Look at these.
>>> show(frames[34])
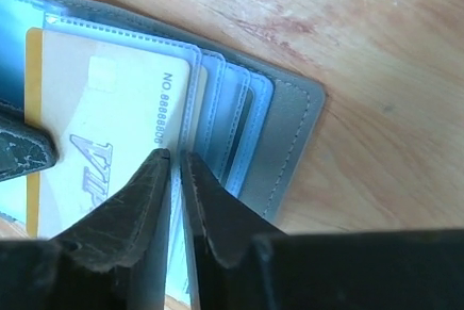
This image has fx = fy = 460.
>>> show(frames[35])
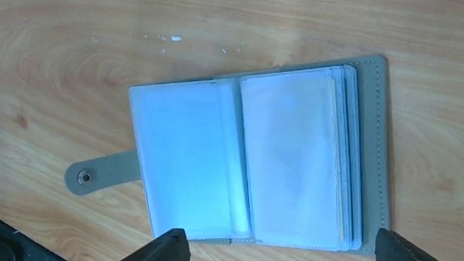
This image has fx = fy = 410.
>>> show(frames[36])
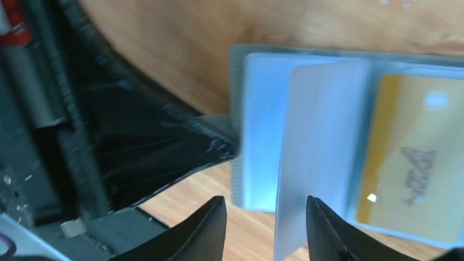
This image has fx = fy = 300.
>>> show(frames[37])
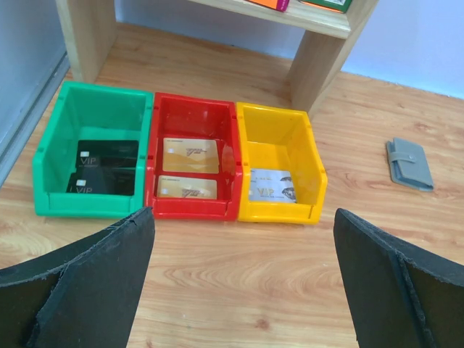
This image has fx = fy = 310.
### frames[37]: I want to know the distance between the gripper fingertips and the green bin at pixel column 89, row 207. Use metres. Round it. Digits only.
0.29

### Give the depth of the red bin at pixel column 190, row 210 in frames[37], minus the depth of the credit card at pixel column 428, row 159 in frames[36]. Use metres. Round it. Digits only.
0.26

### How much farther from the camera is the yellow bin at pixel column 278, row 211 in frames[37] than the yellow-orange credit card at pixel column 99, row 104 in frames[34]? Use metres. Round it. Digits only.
0.28

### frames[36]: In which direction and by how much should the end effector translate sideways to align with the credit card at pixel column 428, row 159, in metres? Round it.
0.09 right

